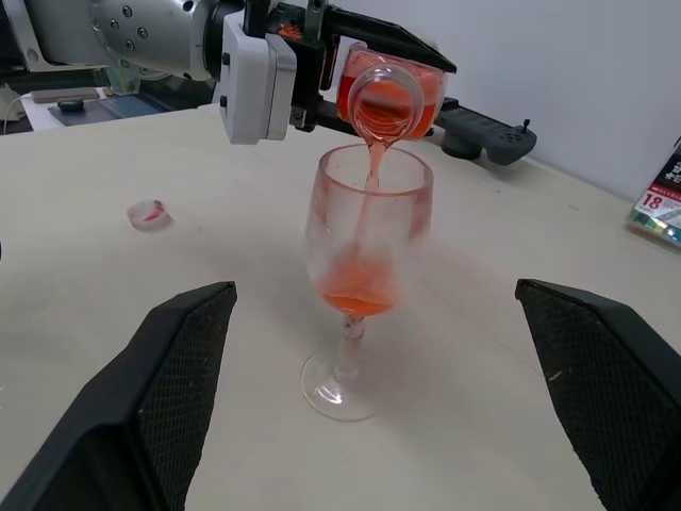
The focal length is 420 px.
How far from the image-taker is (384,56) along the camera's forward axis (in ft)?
0.692

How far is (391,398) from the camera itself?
0.300 metres

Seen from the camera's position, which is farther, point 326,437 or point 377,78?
point 326,437

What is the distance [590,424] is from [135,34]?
270 mm

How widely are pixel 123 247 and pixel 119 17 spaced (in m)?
0.240

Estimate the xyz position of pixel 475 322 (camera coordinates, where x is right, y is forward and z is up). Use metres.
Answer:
(0.123, 0.367, -0.057)

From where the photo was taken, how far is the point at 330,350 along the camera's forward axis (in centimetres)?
33.1

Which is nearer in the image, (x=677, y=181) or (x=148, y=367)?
(x=148, y=367)

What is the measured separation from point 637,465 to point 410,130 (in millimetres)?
183

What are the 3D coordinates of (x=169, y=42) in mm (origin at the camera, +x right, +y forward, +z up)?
(-91, 228, 119)

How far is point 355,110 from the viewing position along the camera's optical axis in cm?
21.3

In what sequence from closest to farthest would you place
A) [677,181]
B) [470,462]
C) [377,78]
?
[377,78]
[470,462]
[677,181]

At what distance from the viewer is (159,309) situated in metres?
0.079

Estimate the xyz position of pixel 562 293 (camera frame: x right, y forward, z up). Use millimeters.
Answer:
(47, 87, -7)

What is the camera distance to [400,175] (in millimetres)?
232

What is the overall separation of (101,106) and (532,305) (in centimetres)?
123.9

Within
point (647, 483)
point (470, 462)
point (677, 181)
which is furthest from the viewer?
point (677, 181)

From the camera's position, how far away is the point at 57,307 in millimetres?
345

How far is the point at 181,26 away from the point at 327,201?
0.409 ft

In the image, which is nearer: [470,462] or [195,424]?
[195,424]

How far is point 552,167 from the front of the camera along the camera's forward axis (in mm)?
658

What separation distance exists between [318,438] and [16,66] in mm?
300

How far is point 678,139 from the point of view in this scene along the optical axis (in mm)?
503
